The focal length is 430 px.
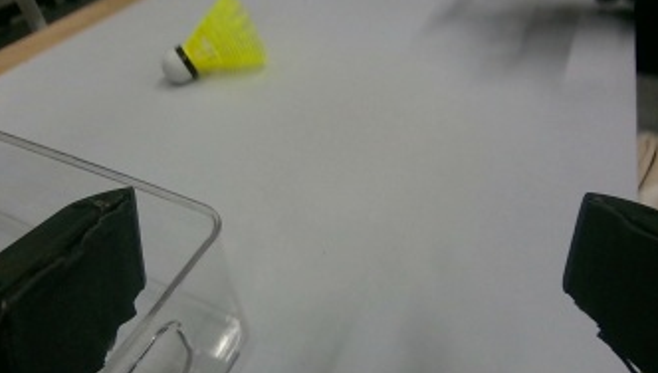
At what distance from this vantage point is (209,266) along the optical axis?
226mm

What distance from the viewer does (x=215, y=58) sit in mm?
352

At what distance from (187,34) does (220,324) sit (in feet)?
1.047

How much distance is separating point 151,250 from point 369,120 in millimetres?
173

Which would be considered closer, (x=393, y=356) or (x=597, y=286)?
(x=597, y=286)

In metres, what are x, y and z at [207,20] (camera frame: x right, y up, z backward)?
(-0.098, 0.133, -0.342)

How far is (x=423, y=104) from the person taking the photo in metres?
0.328

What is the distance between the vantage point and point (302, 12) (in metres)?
0.450

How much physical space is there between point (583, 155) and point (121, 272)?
291mm

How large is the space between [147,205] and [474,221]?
0.193 m

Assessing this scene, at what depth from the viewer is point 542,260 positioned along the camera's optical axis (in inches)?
8.94

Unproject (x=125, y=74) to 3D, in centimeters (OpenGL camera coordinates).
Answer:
(-17.8, 9.8, -37.0)

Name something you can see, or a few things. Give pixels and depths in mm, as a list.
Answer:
- shuttlecock [215,42]: 345 mm

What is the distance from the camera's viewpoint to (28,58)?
39.8 centimetres

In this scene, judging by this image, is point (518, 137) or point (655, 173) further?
point (655, 173)

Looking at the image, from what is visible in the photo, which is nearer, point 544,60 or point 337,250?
point 337,250

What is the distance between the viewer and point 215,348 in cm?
19.4

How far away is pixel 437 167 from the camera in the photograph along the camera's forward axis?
0.279 meters
